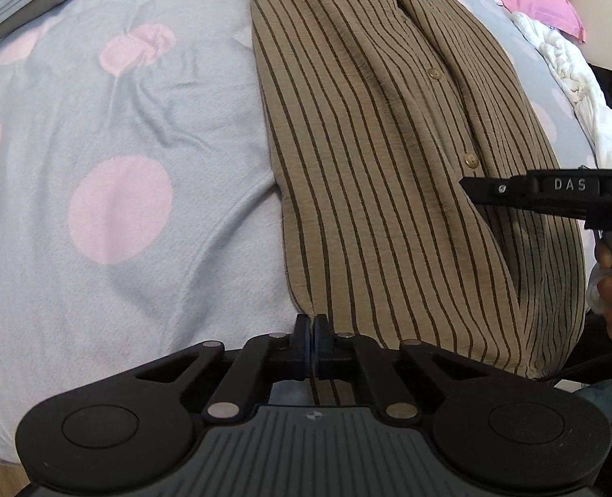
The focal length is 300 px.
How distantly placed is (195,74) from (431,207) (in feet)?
0.604

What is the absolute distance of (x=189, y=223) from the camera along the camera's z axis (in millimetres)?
152

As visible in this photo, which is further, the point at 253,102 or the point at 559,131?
the point at 559,131

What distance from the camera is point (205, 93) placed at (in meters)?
0.174

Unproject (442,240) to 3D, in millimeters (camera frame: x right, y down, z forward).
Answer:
(85, -5, 174)

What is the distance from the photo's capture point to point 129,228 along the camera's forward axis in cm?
14.3

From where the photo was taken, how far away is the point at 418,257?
16.7 centimetres

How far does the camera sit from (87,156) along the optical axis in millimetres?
147

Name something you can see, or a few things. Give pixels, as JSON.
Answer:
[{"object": "white blanket", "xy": [572, 72]}, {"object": "pink pillow", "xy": [544, 2]}]

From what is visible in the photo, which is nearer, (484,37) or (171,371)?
(171,371)

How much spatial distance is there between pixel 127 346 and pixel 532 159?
1.134 feet

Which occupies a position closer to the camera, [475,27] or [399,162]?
[399,162]

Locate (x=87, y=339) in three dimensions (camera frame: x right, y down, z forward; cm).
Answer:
(-11.4, 4.8, 12.2)

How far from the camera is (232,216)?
15.8cm

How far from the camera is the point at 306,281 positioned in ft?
0.507

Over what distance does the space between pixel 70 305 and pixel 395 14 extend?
1.206 ft

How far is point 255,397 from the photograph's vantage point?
6.8 centimetres

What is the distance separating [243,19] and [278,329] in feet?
0.809
